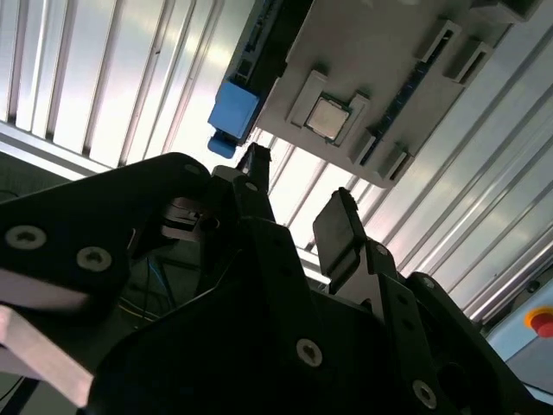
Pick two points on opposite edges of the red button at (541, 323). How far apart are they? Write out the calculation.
Actual size ≈ 2.7 cm
Edges: (541, 313), (541, 336)
Apparent size = 336 - 313 = 23 px
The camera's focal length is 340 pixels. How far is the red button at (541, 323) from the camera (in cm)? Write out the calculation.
Depth = focal length * actual size / apparent size = 340 * 2.7 / 23 = 39.9 cm
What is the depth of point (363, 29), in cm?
30.2
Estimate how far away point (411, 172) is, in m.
0.38
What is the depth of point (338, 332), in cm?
8.5
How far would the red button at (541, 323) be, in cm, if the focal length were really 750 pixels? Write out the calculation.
Depth = focal length * actual size / apparent size = 750 * 2.7 / 23 = 88.0 cm
